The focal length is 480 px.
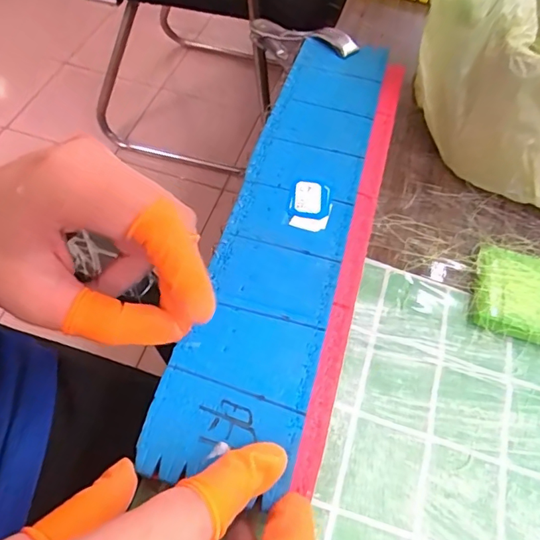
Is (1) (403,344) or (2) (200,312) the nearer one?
(2) (200,312)

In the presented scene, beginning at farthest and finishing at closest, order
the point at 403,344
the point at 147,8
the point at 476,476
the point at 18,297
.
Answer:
the point at 147,8, the point at 403,344, the point at 476,476, the point at 18,297

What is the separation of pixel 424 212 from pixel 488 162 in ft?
0.177

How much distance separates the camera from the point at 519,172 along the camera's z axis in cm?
32.4

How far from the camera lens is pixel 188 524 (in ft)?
0.499

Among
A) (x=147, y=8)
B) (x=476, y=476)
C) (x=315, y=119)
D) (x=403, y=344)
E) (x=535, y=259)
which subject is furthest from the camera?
(x=147, y=8)

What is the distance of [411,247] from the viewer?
0.318 metres

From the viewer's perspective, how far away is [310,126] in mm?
338

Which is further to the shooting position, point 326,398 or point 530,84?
point 530,84

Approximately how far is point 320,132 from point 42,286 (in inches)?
8.31

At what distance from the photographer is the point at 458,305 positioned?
0.970 feet

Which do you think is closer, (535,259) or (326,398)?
(326,398)

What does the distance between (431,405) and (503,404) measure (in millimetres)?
40

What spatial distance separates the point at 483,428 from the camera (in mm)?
254

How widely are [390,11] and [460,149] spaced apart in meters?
0.230

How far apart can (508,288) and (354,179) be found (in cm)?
11.5

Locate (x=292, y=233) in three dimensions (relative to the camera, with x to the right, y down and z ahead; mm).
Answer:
(13, -21, 282)

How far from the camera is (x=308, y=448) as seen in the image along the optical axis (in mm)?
229

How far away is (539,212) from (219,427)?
0.881 feet

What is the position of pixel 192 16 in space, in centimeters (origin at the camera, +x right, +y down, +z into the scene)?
(-26.5, -86.1, 163.5)

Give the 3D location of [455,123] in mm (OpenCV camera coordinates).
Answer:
(128, -101, 333)

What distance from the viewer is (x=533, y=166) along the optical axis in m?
0.319

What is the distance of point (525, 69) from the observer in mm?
281
